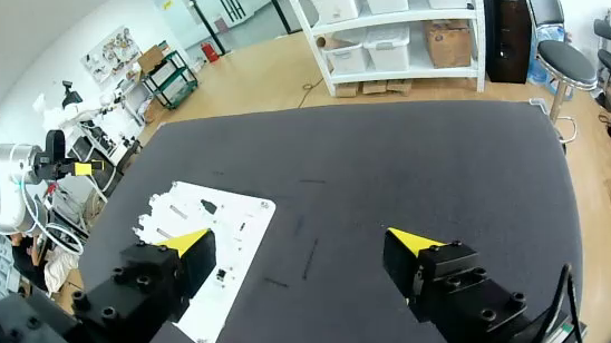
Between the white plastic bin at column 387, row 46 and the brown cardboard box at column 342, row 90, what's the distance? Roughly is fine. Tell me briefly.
Estimated: 49 cm.

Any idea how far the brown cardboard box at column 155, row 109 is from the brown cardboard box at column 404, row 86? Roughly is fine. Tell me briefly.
332 cm or so.

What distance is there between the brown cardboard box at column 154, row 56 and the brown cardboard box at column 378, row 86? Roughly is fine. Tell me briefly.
~299 cm

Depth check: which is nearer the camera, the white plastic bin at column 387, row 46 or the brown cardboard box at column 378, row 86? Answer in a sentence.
The white plastic bin is the nearer one.

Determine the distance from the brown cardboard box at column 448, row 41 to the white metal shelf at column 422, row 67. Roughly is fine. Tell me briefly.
About 26 cm.

